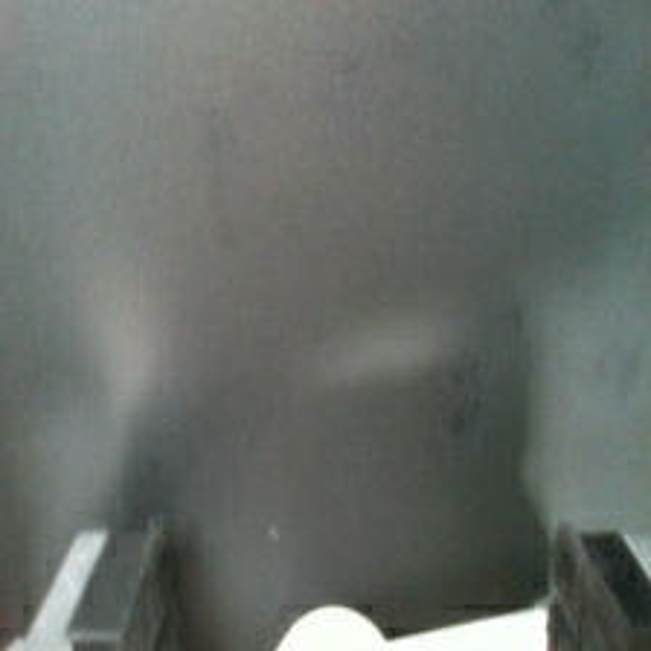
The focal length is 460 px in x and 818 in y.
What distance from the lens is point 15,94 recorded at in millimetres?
72

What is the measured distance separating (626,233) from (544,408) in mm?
25

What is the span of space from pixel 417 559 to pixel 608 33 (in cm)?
6.9

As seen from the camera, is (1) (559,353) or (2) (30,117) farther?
(1) (559,353)

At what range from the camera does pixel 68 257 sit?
3.05 inches

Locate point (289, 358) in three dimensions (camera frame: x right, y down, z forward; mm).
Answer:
(-8, 4, 86)

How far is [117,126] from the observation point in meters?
0.075

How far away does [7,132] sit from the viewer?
73 mm

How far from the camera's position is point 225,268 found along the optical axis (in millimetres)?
82

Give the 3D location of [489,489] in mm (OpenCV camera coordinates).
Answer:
(34, 20, 98)

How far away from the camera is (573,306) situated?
94mm

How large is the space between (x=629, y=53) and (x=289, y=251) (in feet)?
0.221

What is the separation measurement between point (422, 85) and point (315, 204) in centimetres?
2.2

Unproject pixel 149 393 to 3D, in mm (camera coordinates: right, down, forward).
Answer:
(-33, 7, 84)

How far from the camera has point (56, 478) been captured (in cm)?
8.4

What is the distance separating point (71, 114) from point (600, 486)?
0.370 ft

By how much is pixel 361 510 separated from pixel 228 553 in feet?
0.089

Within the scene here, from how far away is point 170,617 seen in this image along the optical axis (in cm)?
9.1

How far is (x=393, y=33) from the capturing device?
7.9 cm
